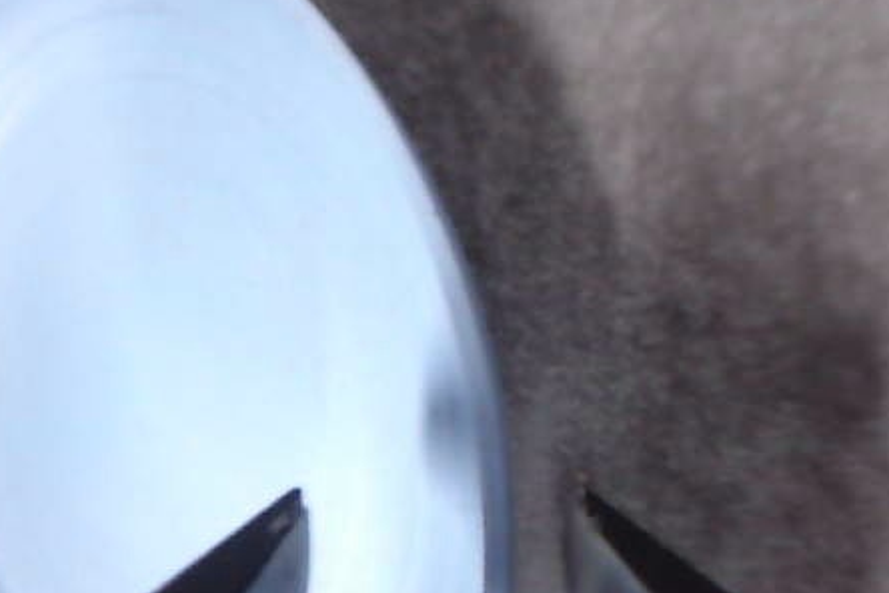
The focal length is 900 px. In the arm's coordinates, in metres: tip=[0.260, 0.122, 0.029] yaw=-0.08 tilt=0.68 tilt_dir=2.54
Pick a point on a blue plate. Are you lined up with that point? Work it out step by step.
Blue plate: pixel (83, 363)
Where the gripper would land if lowered vertically: (496, 533)
Error right in the image ≈ -0.109 m
Error up in the image ≈ 0.018 m
Image right, in the arm's axes = (cos(yaw), sin(yaw)) = (cos(-0.08), sin(-0.08)) = (0.997, -0.080)
Image up, in the arm's axes = (-sin(yaw), cos(yaw)) = (0.080, 0.997)
Move = error right × image right + error up × image up = -0.109 × (0.997, -0.080) + 0.018 × (0.080, 0.997) = (-0.107, 0.027) m
Target = tip + move = (0.260, 0.122) + (-0.107, 0.027) = (0.153, 0.149) m
Distance to move = √((-0.107)² + 0.027²) = 0.110 m
Lined up (within 0.02 m)? 0.110 ≥ 0.02, so no
